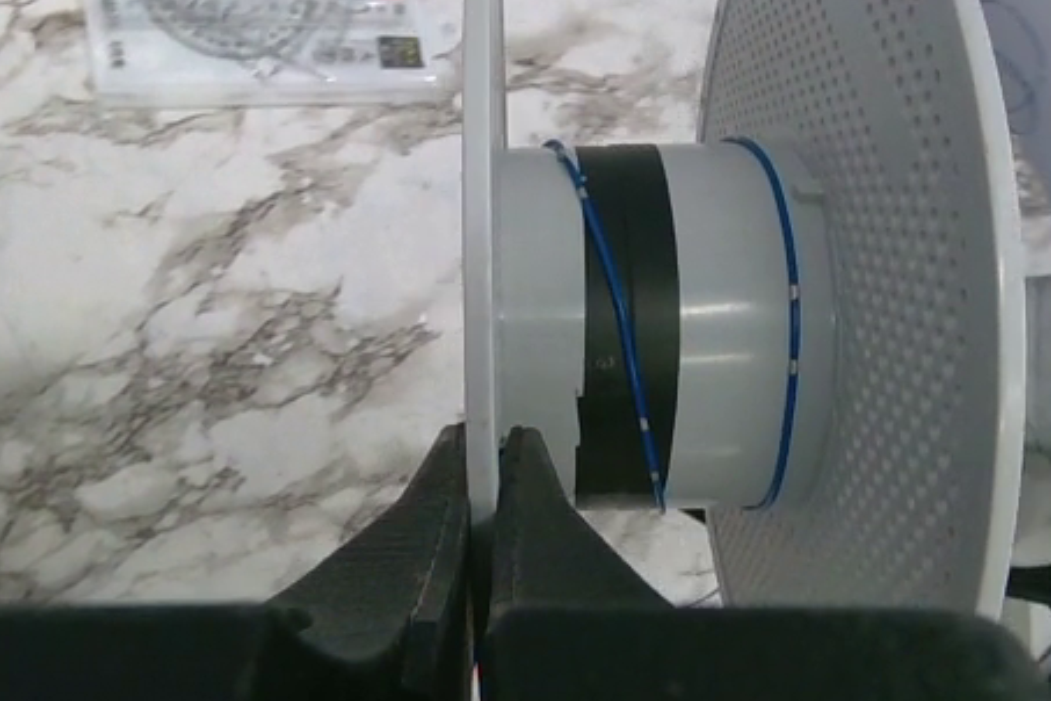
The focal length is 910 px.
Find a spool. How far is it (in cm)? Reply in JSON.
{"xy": [803, 275], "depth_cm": 16.4}
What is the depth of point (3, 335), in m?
0.390
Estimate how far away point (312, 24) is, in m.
0.483
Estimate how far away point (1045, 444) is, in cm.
19.7
